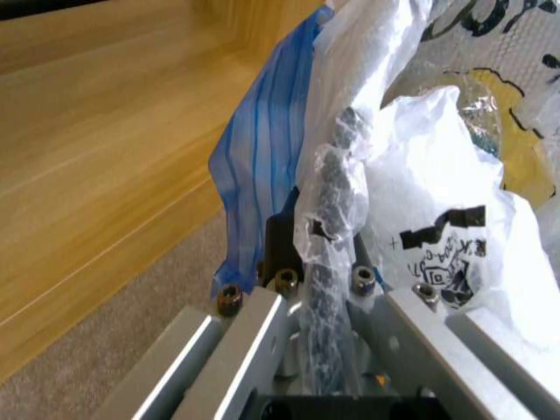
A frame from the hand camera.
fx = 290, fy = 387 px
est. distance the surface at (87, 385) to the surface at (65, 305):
78 millimetres
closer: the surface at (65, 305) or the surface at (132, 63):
the surface at (65, 305)
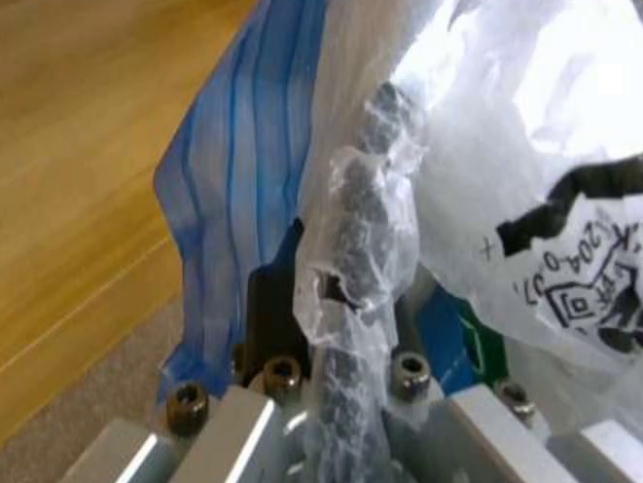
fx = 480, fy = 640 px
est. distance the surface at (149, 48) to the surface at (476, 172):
482 millimetres
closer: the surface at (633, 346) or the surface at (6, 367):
the surface at (633, 346)
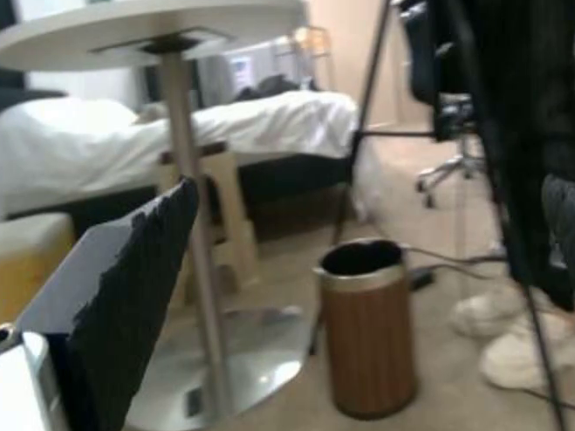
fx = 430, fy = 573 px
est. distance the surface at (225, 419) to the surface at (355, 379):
340 millimetres
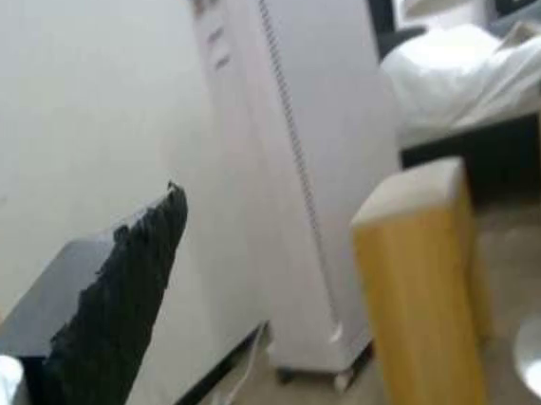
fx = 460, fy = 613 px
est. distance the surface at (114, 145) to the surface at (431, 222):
1047 millimetres
